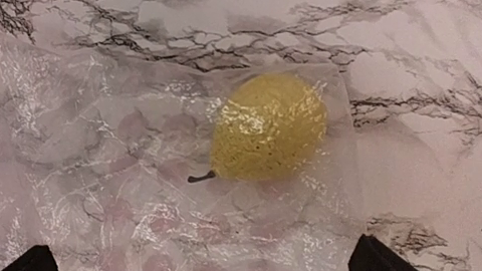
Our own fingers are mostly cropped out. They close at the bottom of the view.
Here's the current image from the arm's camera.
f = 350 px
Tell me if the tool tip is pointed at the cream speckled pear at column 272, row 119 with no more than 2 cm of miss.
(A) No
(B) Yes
(A) No
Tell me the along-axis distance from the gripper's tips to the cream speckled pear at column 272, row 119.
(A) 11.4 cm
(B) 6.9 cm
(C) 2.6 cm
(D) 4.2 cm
(A) 11.4 cm
